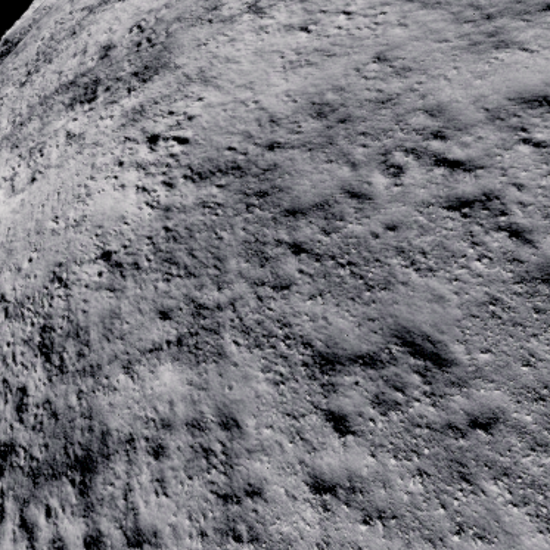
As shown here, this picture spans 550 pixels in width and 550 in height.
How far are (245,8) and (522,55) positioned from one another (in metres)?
13.9

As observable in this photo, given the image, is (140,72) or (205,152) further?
(140,72)

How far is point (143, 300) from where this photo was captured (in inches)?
536

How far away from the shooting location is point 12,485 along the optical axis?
12737 millimetres

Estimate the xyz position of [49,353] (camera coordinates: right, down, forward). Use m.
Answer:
(-7.23, 2.40, 14.98)

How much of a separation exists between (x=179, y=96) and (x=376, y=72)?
31.7 feet

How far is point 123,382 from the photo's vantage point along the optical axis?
12.4 meters

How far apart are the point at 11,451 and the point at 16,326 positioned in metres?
5.19

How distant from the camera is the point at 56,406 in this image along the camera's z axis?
13.4 metres

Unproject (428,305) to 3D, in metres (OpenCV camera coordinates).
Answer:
(2.76, 0.48, 9.08)

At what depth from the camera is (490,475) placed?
7450 millimetres

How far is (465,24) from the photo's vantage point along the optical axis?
1211 cm

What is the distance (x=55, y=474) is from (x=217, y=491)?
16.8 feet

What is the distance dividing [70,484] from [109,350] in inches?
130

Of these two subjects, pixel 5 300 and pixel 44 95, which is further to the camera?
pixel 44 95

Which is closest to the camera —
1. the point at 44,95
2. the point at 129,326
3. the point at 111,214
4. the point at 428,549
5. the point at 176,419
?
the point at 428,549

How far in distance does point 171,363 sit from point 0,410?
711 centimetres

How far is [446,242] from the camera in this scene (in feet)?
31.1

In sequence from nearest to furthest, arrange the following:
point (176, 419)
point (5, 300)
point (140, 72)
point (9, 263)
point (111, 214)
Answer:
point (176, 419) < point (111, 214) < point (5, 300) < point (9, 263) < point (140, 72)

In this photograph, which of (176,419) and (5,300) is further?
(5,300)

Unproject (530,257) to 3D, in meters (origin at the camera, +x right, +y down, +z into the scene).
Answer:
(4.35, -0.39, 8.57)

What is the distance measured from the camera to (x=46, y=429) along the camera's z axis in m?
13.1

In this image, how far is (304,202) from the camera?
1203 cm
